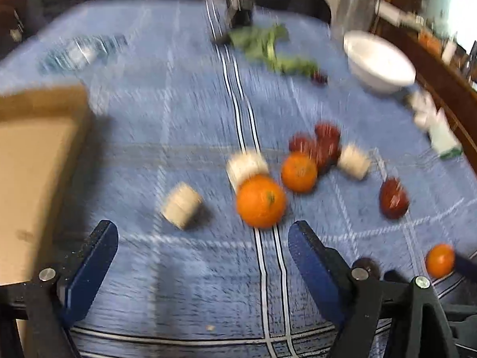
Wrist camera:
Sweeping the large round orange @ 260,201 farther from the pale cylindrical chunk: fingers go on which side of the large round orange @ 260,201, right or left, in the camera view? Left.
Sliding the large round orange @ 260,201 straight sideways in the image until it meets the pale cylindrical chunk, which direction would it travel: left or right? Left.
